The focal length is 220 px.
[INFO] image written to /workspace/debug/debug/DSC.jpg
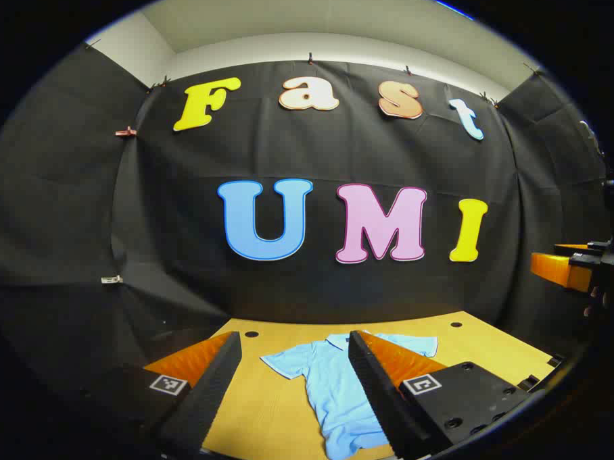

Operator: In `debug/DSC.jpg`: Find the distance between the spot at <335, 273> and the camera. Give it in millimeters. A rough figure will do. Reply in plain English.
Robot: Close to 758 mm.
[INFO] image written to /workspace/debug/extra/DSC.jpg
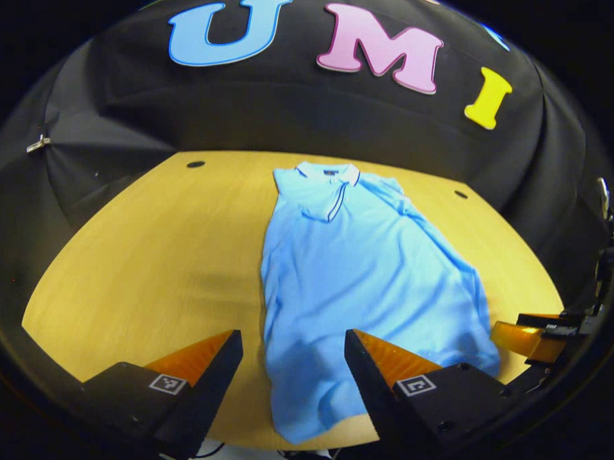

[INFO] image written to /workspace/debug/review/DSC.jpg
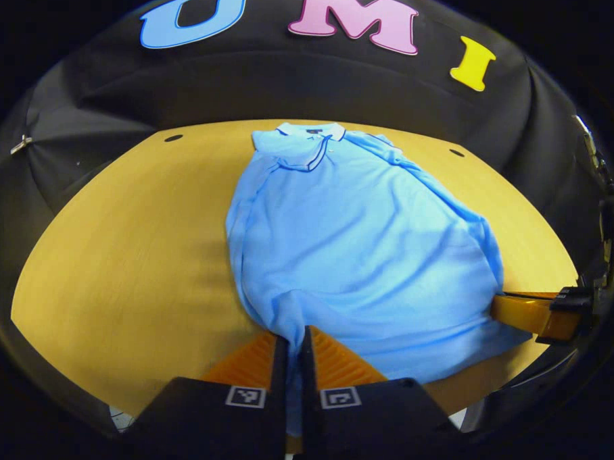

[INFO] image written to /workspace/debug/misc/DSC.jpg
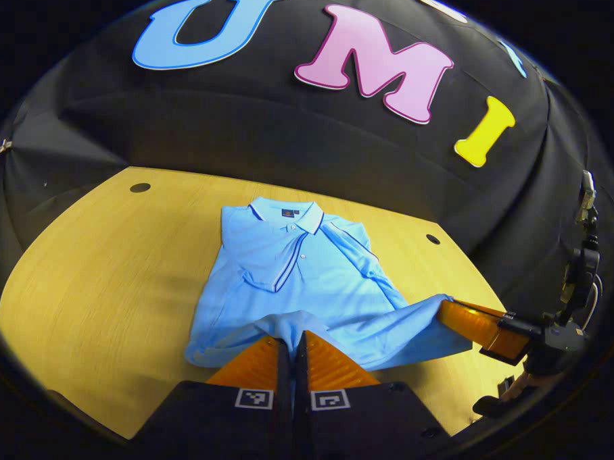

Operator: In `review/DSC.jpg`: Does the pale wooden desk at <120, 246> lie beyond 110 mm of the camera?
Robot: Yep.
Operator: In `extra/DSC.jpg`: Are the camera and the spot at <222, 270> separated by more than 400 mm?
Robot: Nope.
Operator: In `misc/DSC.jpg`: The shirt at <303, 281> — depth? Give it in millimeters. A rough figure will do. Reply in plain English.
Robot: The depth is 306 mm.
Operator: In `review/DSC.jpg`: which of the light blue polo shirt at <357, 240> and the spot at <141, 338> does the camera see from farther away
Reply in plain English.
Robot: The light blue polo shirt at <357, 240> is the more distant one.
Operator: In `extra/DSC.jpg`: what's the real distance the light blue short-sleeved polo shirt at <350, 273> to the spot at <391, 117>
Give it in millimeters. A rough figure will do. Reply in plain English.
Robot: Looks like 528 mm.
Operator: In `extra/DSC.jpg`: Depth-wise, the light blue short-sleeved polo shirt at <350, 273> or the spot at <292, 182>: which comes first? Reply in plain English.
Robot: Pretty sure it's the light blue short-sleeved polo shirt at <350, 273>.
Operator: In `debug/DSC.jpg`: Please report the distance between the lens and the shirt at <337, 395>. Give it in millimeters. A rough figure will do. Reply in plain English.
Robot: Estimated at 365 mm.
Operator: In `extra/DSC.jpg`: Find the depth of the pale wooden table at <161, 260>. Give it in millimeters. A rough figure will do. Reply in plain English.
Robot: 243 mm.
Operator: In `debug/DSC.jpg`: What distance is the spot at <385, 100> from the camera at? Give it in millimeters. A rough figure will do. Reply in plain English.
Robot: Estimated at 740 mm.
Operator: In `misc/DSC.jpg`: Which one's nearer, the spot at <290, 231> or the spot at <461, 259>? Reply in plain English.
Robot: I'd say the spot at <290, 231>.
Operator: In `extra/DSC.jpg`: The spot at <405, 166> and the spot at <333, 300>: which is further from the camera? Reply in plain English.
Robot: The spot at <405, 166> sits farther back.
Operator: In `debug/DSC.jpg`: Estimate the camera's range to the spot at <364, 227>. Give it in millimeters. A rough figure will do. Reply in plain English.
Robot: 750 mm.
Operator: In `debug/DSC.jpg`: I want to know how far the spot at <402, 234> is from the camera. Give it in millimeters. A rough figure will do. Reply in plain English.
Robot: Maybe 759 mm.
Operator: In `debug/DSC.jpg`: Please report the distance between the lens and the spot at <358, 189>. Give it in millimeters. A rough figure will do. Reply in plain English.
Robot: Its depth is about 744 mm.
